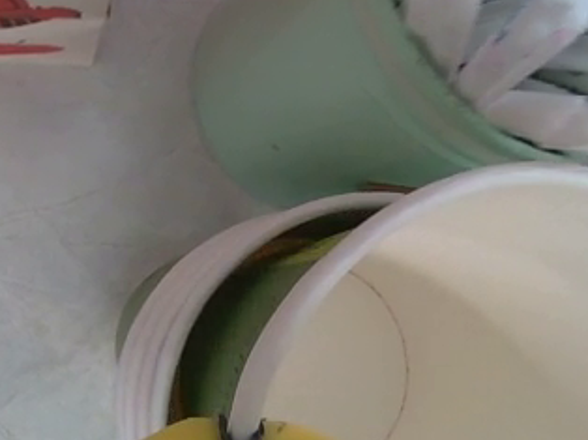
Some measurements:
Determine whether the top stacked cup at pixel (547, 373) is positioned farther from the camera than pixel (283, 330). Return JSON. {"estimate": true}
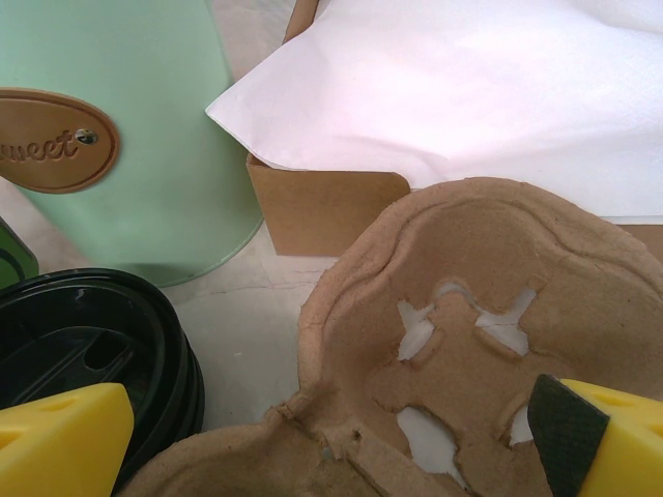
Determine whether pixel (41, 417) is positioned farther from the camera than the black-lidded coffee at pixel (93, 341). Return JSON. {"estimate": false}
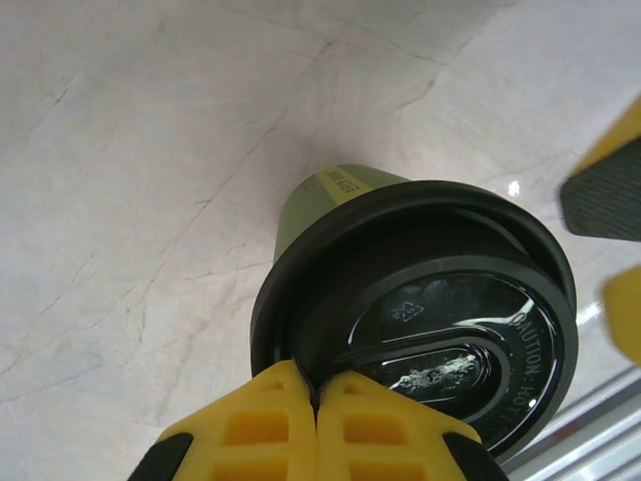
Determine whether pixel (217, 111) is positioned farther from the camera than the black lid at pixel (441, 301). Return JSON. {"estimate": true}
